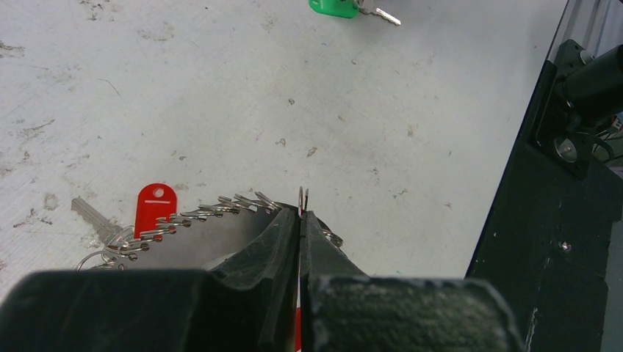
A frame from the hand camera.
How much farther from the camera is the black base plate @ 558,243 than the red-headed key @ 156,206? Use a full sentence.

Compared with the red-headed key @ 156,206, the black base plate @ 558,243 is farther from the lens by 9.5 centimeters.

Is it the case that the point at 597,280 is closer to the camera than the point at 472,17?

yes

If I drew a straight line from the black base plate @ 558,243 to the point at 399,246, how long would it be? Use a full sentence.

From the black base plate @ 558,243 to the point at 399,246 it is 16.8 centimeters.

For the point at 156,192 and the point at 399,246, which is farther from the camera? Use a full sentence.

Of the point at 156,192 and the point at 399,246, the one farther from the camera is the point at 399,246.

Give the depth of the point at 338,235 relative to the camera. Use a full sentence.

The z-distance from the camera to the point at 338,235 is 22.9 centimeters.

